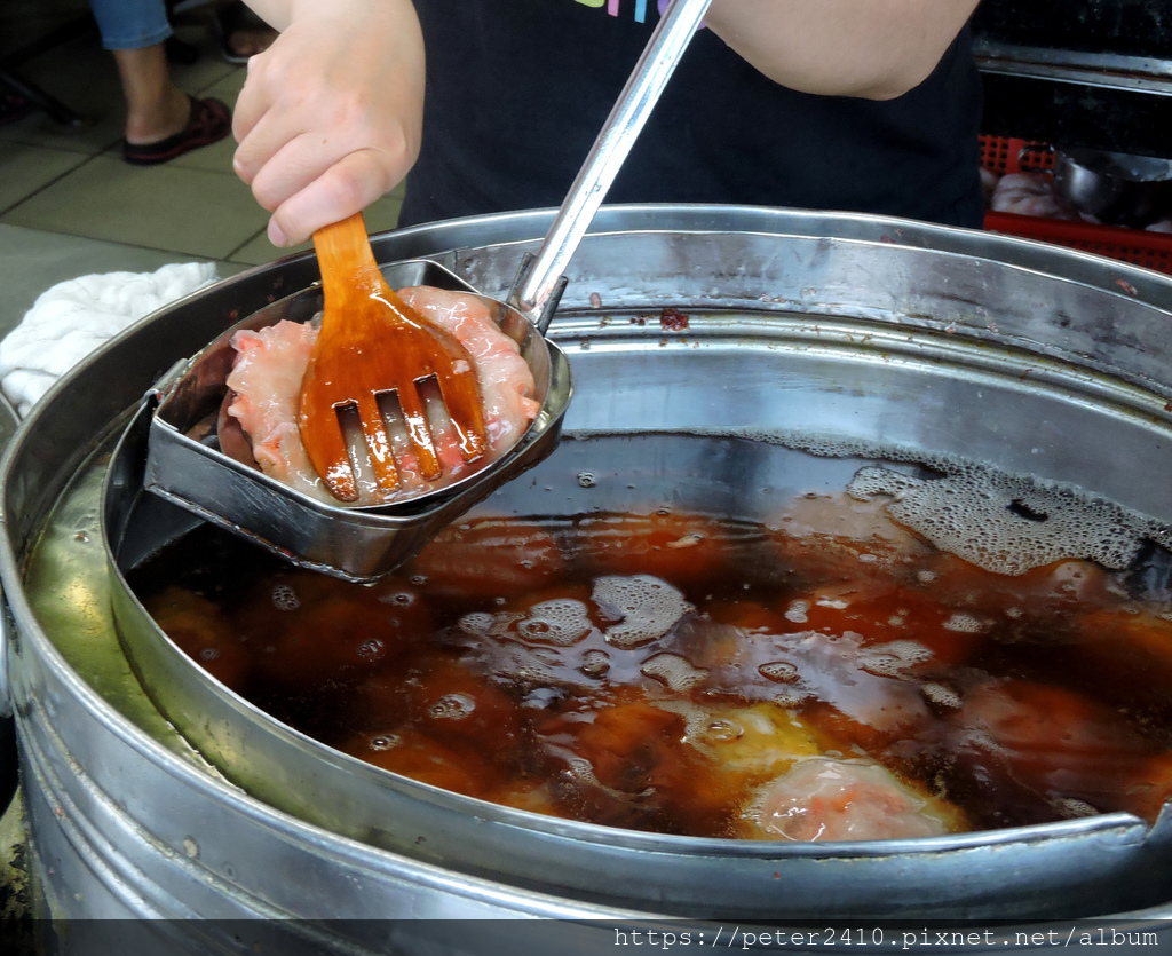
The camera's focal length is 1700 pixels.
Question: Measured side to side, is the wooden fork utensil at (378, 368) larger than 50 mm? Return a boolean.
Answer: True

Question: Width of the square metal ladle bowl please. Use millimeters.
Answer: Around 121 mm

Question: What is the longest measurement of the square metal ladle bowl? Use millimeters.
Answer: Around 176 mm

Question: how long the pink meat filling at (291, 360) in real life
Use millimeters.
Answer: Around 137 mm

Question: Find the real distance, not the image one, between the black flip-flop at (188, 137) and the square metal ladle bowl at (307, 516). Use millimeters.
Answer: Around 1848 mm

